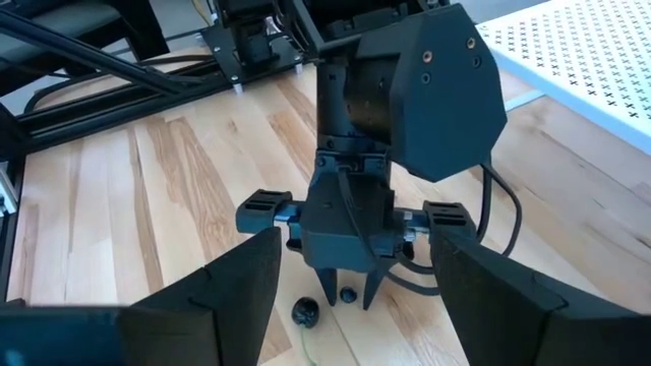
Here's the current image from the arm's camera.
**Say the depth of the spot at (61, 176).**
around 0.426 metres

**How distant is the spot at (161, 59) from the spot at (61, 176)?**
around 0.270 metres

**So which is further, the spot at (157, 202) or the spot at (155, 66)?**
the spot at (155, 66)

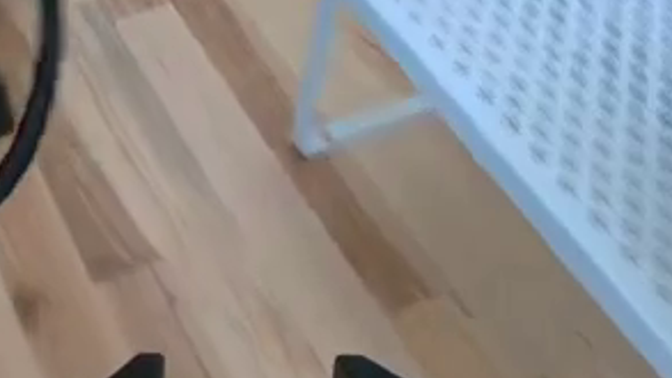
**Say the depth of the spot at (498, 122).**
around 0.304 metres

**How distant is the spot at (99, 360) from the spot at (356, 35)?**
around 0.282 metres

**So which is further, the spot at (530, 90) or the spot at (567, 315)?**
the spot at (567, 315)

